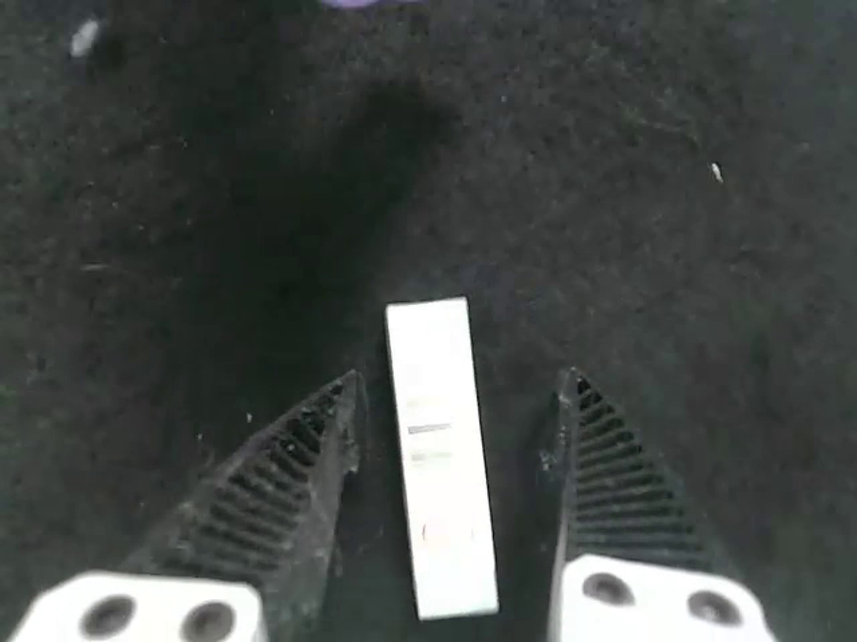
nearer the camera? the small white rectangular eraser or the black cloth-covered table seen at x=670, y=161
The small white rectangular eraser
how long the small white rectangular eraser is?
6.3 centimetres
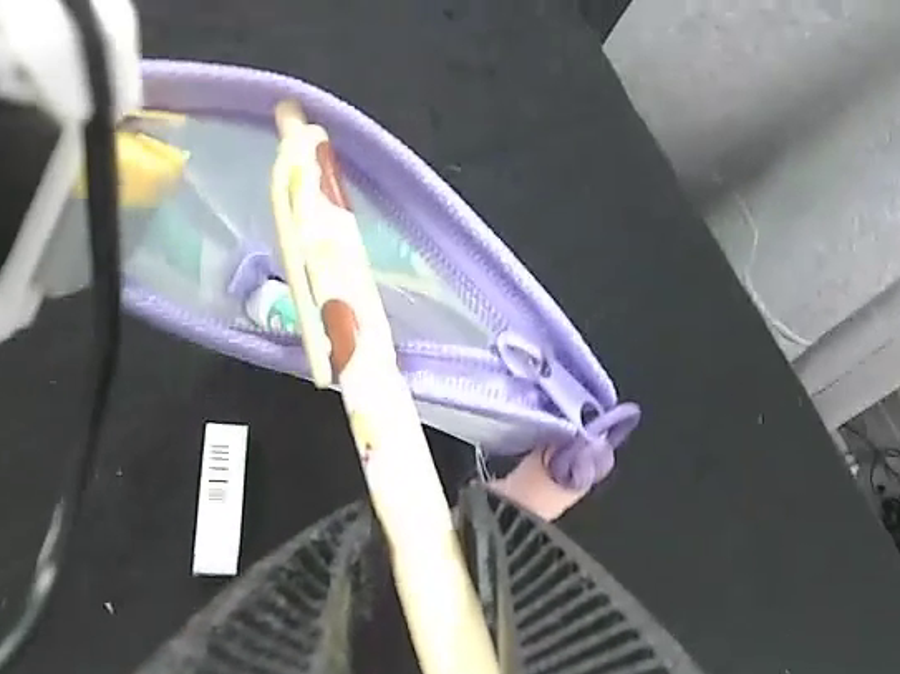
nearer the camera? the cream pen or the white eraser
The cream pen
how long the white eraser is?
6.1 centimetres
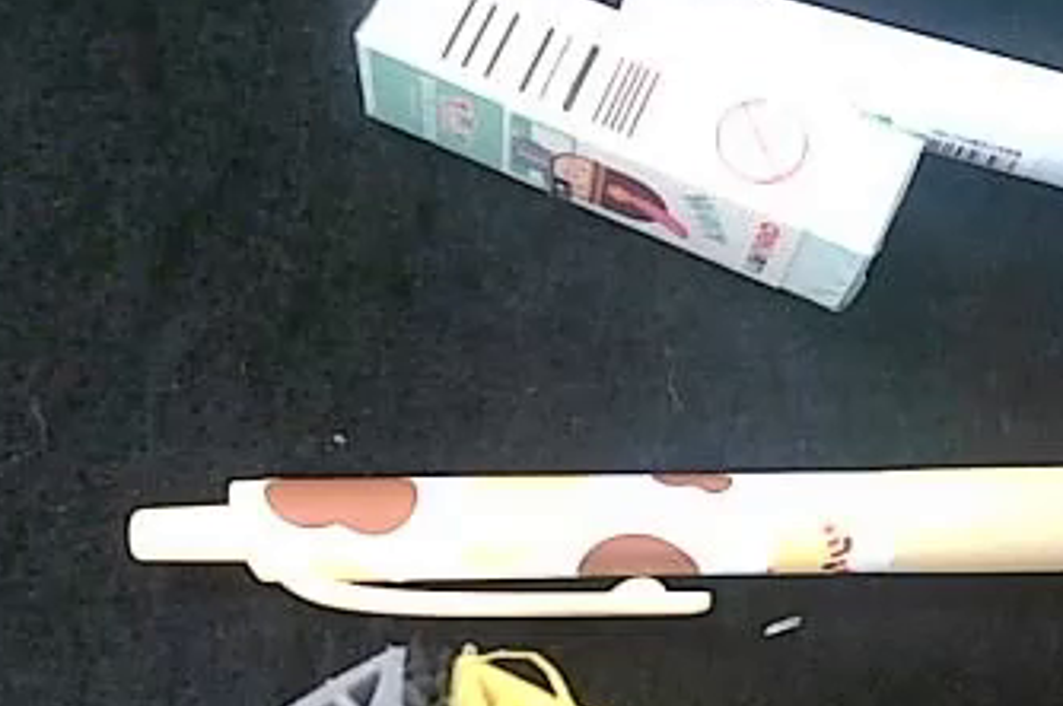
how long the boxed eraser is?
6.2 centimetres
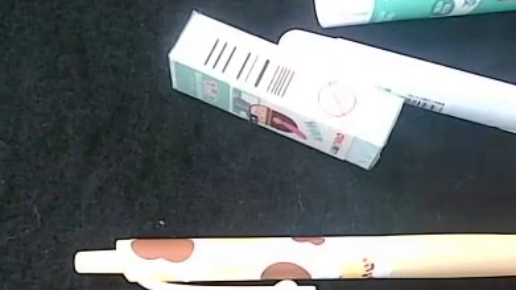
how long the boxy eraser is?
6.3 centimetres
